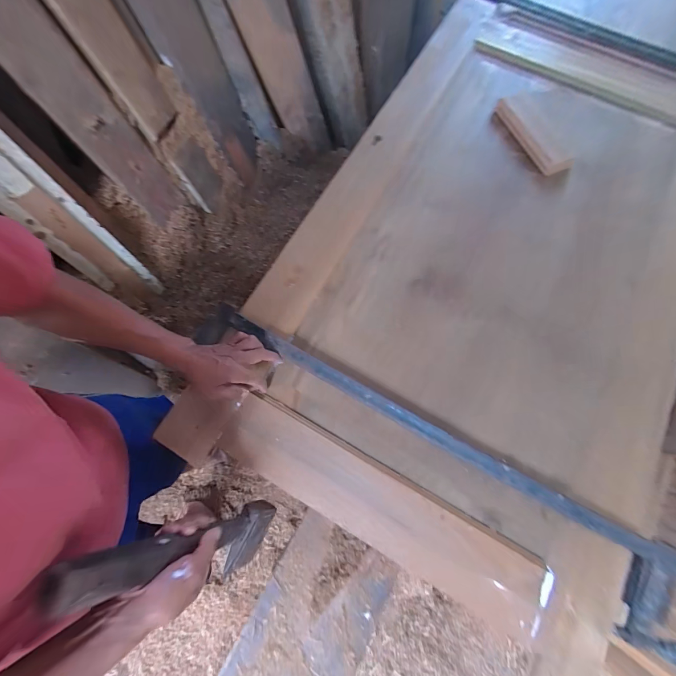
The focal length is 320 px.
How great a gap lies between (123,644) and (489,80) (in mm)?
1296

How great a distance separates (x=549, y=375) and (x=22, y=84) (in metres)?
1.036

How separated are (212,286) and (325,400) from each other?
54.6 cm

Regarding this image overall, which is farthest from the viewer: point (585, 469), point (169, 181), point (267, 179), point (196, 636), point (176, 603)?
point (196, 636)

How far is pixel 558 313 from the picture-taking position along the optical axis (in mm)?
647

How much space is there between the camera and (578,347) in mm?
630

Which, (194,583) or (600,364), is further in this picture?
(600,364)

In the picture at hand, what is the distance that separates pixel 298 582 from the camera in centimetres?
53.6

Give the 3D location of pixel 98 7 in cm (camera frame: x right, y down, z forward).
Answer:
(-39.9, -54.9, 53.4)

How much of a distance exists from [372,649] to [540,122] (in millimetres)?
1694

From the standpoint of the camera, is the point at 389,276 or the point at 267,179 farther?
the point at 267,179

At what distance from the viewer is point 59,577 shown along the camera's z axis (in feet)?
0.975

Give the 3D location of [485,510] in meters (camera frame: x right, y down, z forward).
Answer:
(0.254, 0.298, 0.553)

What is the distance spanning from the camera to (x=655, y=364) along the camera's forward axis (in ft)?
2.031

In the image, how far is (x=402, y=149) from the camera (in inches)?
31.01

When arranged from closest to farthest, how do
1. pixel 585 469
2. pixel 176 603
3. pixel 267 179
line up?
pixel 176 603, pixel 585 469, pixel 267 179

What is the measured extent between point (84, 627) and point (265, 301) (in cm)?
50.7

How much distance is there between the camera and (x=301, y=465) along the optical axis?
22.22 inches

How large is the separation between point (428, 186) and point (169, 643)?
1655 mm

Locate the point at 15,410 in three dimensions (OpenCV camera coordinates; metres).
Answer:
(-0.263, 0.059, 0.261)

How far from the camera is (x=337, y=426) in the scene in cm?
58.7

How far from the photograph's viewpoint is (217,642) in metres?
1.106

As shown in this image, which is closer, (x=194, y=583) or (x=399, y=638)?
(x=194, y=583)
